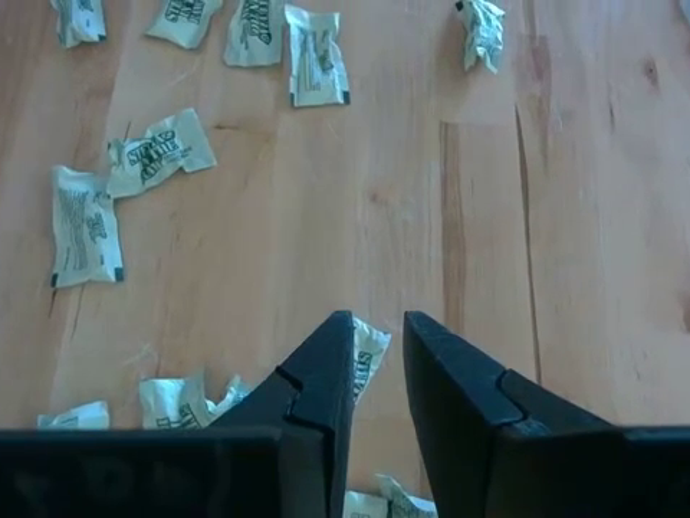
Ignore everything else; how wide is the white sachet located at (85, 232) (inches)? Format: JSON
=> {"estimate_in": 1.2}
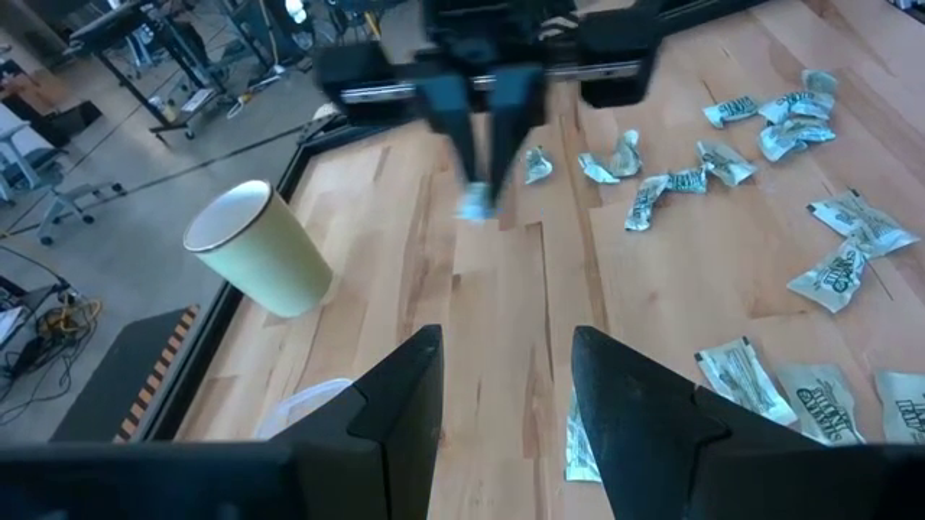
Ignore everything else; how wide is the taller beige cup (inches)? Format: JSON
=> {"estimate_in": 3.4}
